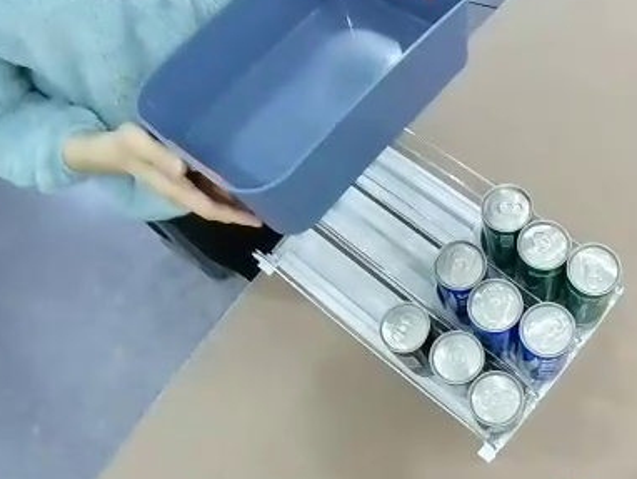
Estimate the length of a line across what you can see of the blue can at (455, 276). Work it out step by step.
True span ≈ 4.3 cm
Opposite edges: (434, 267), (476, 286)
Apparent span = √((476 − 434)² + (286 − 267)²) = 46 px
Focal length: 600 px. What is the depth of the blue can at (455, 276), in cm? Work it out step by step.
Distance from the camera = focal length × true span / apparent span = 600 × 4.3 / 46 = 56.1 cm
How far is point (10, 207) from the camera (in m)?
2.09
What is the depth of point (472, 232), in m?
0.72
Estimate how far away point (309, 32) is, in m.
0.57
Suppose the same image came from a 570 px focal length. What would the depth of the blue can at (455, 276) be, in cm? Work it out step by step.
Distance from the camera = focal length × true span / apparent span = 570 × 4.3 / 46 = 53.3 cm
